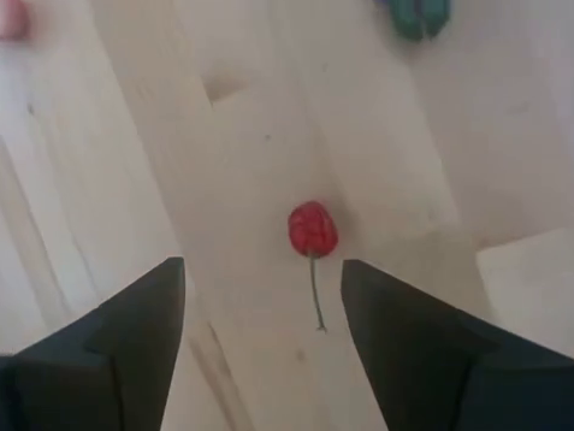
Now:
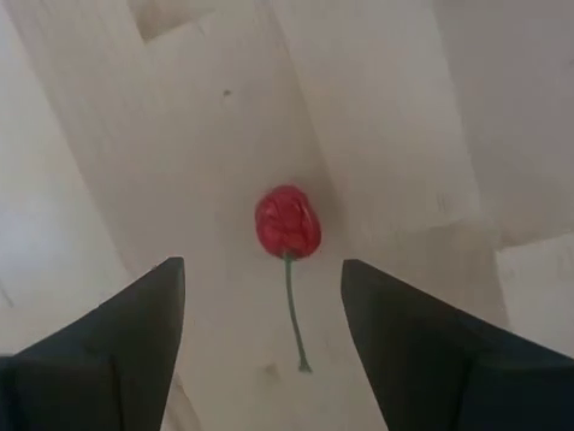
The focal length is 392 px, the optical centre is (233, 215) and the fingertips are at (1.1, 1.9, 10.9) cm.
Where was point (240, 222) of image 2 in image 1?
[276, 230]
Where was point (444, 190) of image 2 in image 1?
[431, 207]
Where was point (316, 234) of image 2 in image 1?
[334, 237]
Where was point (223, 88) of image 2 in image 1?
[265, 133]
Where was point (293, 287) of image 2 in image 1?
[316, 278]
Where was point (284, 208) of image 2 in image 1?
[309, 217]
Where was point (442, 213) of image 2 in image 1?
[430, 224]
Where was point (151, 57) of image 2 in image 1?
[215, 113]
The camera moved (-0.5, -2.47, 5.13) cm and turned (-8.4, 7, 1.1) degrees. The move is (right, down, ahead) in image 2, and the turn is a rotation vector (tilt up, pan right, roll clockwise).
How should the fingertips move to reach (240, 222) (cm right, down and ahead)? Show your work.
Same point in image 1: (276, 230)
Lens distortion: small
Without the rotation = (276, 230) rotated by (8.4, -7, -1.1) degrees = (228, 172)
Disparity in y = 172 - 222 = -50 px
Pixels from centre = 172 - 215 = -43 px
Depth = (focal length * move down - pixels from centre * move ahead) / disparity = (392 * (-2.47) - (-43) * 5.13) / (-50) = (-968.24 - (-220.59)) / (-50) = -747.65 / (-50) = 15.0 cm
Right of the camera = (x - centre x) * depth / focal length = (240 - 233) * 15.0 / 392 = 0.3 cm
Down from the camera = (y - centre y) * depth / focal length = (222 - 215) * 15.0 / 392 = 0.3 cm
From the fingertips = (right, down, depth) - fingertips = (0.3, 0.3, 15.0) - (1.1, 1.9, 10.9) = (-0.8, -1.6, 4.1) cm
Between the fingers? no
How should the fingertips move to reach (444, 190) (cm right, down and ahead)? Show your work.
Same point in image 1: (431, 207)
Lens distortion: small
Without the rotation = (431, 207) rotated by (8.4, -7, -1.1) degrees = (376, 148)
Disparity in x = 376 - 444 = -68 px
Pixels from centre = 376 - 233 = 143 px
Depth = (focal length * move right - pixels from centre * move ahead) / disparity = (392 * (-0.5) - 143 * 5.13) / (-68) = (-196 - 733.59) / (-68) = -929.59 / (-68) = 13.7 cm
Right of the camera = (x - centre x) * depth / focal length = (444 - 233) * 13.7 / 392 = 7.4 cm
Down from the camera = (y - centre y) * depth / focal length = (190 - 215) * 13.7 / 392 = -0.9 cm
From the fingertips = (right, down, depth) - fingertips = (7.4, -0.9, 13.7) - (1.1, 1.9, 10.9) = (6.3, -2.8, 2.8) cm
Between the fingers? no
